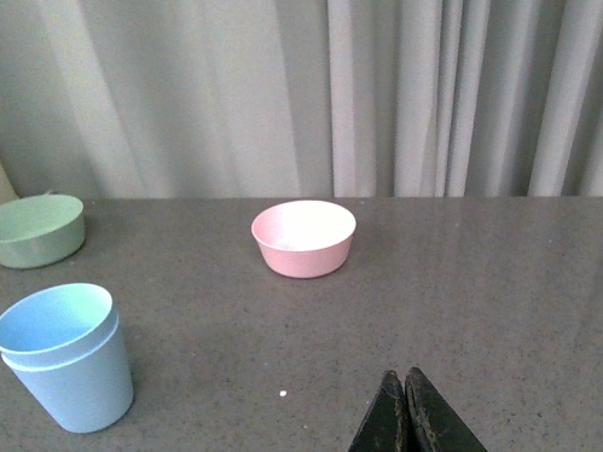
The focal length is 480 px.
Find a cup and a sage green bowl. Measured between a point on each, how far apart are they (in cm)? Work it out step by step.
Cup: pixel (52, 365), depth ≈ 31.5 cm
Sage green bowl: pixel (41, 243), depth ≈ 55.4 cm
Offset in the image plane ≈ 19.4 cm
Depth offset = 55.4 - 31.5 = 23.9 cm
Distance = √(offset in the image plane² + depth offset²) = √(19.4² + 23.9²) = 30.8 cm
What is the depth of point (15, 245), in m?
0.54
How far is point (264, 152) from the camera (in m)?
0.69
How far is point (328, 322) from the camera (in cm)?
47.6
